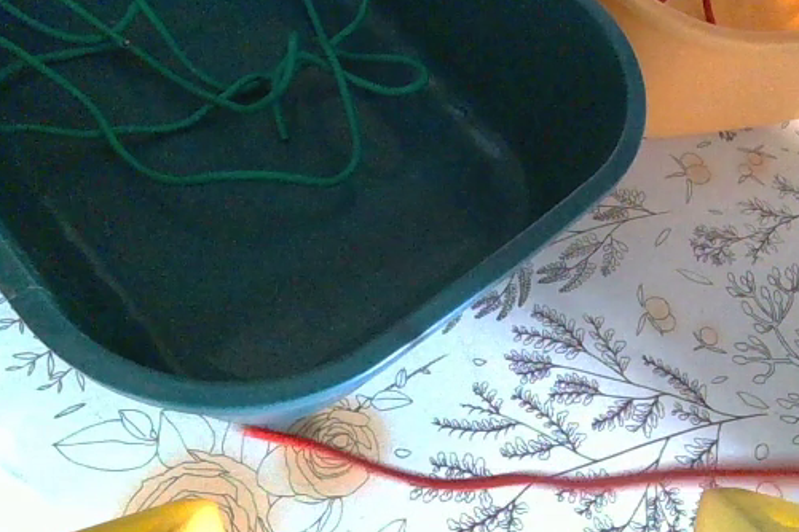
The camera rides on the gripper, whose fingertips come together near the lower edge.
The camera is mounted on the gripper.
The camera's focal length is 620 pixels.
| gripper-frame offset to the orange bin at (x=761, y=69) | 10 centimetres right, then 5 centimetres up, then 15 centimetres forward |
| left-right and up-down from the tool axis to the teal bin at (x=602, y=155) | 4 centimetres right, then 3 centimetres up |
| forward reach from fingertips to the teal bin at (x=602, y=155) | 10 centimetres |
